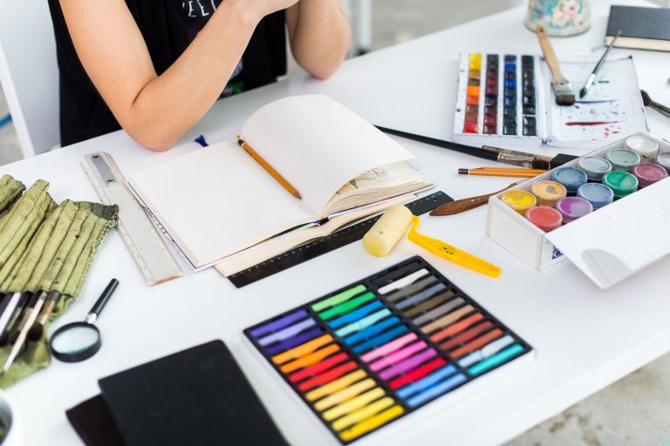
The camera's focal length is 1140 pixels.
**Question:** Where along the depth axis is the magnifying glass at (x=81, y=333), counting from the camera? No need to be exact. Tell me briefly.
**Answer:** Looks like 1.2m.

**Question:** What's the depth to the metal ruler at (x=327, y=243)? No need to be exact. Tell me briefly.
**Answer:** I'd estimate 1.3m.

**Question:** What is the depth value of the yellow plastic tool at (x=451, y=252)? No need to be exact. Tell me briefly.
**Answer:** Somewhere near 1.3m.

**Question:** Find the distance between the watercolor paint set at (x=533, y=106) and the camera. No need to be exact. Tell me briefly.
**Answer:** Maybe 1.5m.

